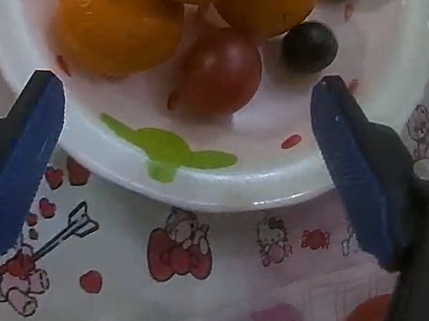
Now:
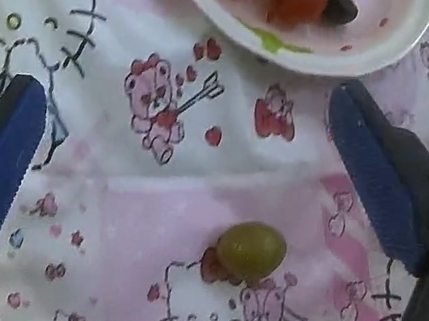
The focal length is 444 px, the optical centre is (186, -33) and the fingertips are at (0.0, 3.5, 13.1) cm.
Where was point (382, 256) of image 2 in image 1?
out of view
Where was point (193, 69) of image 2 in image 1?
[50, 201]
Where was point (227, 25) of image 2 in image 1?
[87, 146]
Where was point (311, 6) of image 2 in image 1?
[233, 90]
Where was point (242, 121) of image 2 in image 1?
[130, 263]
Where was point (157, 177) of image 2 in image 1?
out of view
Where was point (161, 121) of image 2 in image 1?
[13, 270]
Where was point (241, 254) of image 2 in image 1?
out of view
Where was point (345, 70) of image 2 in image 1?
[280, 191]
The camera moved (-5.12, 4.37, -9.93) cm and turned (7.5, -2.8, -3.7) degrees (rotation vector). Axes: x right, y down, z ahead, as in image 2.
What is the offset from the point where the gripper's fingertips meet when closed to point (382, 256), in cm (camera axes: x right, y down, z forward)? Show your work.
Same point in image 1: out of view, so can't triangulate
Depth by eye ~ 19.6 cm
Right of the camera ~ 11.3 cm
Down from the camera ~ 16.5 cm
From the fingertips = (right, down, depth) - fingertips = (11.3, 16.5, 19.6) - (0.0, 3.5, 13.1) = (11.3, 13.0, 6.5) cm
Is that point where the fingertips would close? no
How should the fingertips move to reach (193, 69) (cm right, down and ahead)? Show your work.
Same point in image 1: (50, 201)
Lens distortion: too large to triangulate
Depth by eye ~ 22.5 cm
Right of the camera = (x - centre x) * depth / focal length = (193 - 186) * 22.5 / 444 = 0.4 cm
Down from the camera = (y - centre y) * depth / focal length = (69 - (-33)) * 22.5 / 444 = 5.2 cm
From the fingertips = (right, down, depth) - fingertips = (0.4, 5.2, 22.5) - (0.0, 3.5, 13.1) = (0.4, 1.7, 9.4) cm
Is that point where the fingertips would close? no
